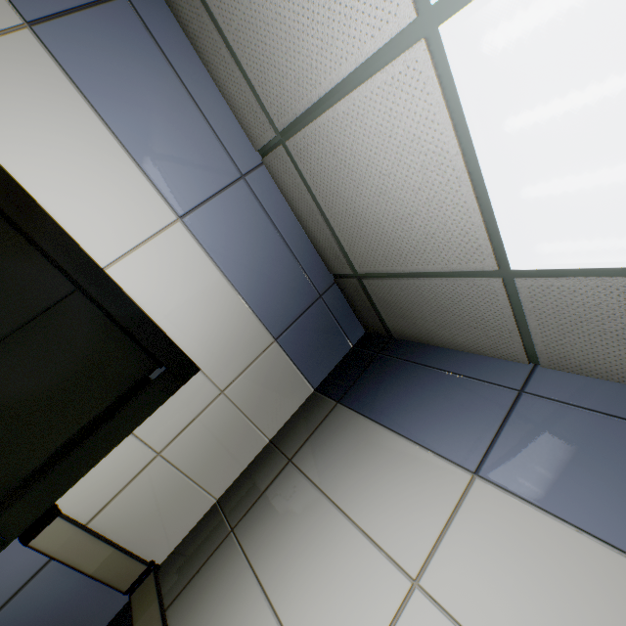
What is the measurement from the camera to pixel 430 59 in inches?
41.5

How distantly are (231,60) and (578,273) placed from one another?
1.94 meters

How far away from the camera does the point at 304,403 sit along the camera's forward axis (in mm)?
2422

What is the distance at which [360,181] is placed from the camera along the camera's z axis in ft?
5.32

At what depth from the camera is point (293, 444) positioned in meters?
2.14

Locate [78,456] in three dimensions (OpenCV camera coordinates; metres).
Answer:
(-1.23, 0.75, 1.64)

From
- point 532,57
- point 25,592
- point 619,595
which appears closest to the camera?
point 532,57

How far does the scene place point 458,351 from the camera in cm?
202

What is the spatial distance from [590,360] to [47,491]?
2689 mm

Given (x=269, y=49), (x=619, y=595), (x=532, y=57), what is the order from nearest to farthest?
1. (x=532, y=57)
2. (x=619, y=595)
3. (x=269, y=49)

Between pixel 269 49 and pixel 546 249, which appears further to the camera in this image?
pixel 269 49

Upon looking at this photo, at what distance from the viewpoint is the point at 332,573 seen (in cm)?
140

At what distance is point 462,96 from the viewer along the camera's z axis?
1.06 m

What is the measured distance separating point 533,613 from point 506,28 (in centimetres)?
178

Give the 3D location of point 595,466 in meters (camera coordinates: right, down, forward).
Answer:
(1.09, 0.59, 1.21)

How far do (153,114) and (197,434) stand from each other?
6.21 feet

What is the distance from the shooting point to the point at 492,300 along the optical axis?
156 cm

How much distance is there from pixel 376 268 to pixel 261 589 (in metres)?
1.83

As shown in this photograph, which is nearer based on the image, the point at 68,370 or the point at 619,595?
the point at 619,595

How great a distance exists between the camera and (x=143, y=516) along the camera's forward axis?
1872mm

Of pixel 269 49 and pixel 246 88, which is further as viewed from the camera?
pixel 246 88

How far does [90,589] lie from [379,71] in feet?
9.67

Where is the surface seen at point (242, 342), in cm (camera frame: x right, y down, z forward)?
(-48, 20, 212)
